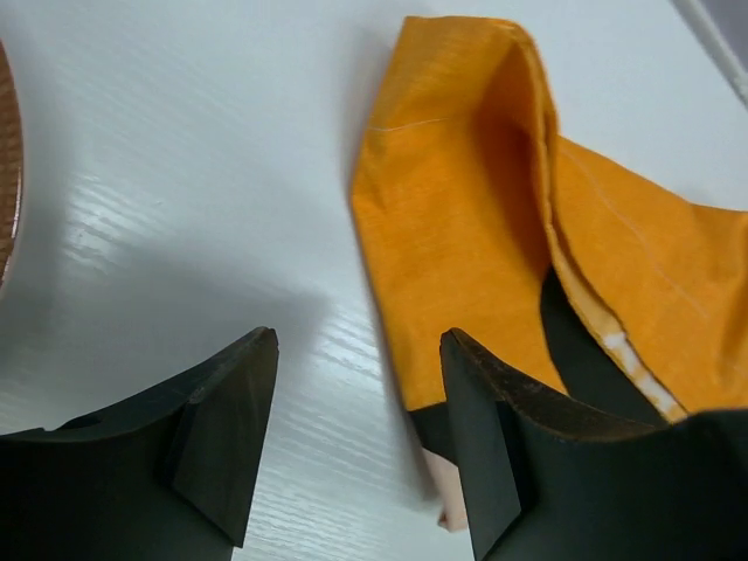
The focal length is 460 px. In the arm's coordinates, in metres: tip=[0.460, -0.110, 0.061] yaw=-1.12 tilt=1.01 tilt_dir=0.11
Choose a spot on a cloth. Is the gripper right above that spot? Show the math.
Cloth: at (476, 201)
Spot straight below the gripper: (310, 330)
Error right in the picture ≈ 0.083 m
Error up in the picture ≈ 0.061 m
Picture right, in the arm's axes = (cos(yaw), sin(yaw)) = (cos(-1.12), sin(-1.12)) = (0.436, -0.900)
Picture up, in the arm's axes = (-sin(yaw), cos(yaw)) = (0.900, 0.436)
Move = error right × picture right + error up × picture up = 0.083 × (0.436, -0.900) + 0.061 × (0.900, 0.436) = (0.091, -0.048) m
Goal = tip + move = (0.460, -0.110) + (0.091, -0.048) = (0.551, -0.158) m
Distance to move = √(0.091² + (-0.048)²) = 0.103 m
Lined up (within 0.02 m)? 0.103 ≥ 0.02, so no
